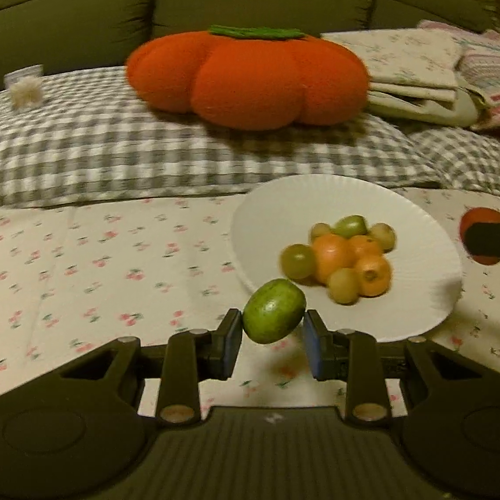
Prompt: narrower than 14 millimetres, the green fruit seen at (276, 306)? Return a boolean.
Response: False

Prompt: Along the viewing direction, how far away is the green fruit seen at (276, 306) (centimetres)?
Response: Around 14.4 centimetres.

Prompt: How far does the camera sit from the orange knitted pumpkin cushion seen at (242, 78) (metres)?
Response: Around 0.322 metres.

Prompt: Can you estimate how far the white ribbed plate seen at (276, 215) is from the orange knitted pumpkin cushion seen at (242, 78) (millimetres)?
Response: Around 155 millimetres.

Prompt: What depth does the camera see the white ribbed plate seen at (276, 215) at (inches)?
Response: Around 12.3 inches.

